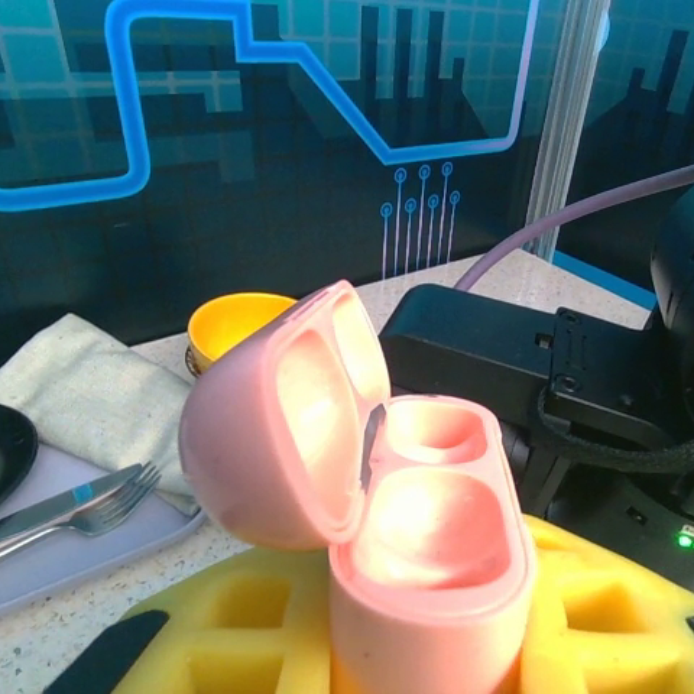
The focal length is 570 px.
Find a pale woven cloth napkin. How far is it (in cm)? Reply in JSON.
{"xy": [100, 404], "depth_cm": 42.5}
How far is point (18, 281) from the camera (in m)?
0.458
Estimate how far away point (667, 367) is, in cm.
16.1
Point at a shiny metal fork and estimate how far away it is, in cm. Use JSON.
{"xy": [96, 519], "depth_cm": 35.5}
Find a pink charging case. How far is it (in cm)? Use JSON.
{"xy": [414, 513], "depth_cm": 6.8}
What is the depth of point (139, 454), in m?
0.396
